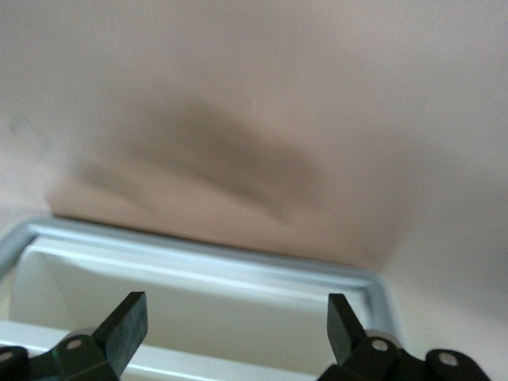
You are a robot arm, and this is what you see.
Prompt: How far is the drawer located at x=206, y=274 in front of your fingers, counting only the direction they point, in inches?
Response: 2.2 in

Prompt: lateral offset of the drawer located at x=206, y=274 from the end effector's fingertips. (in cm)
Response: 2.5 cm to the left

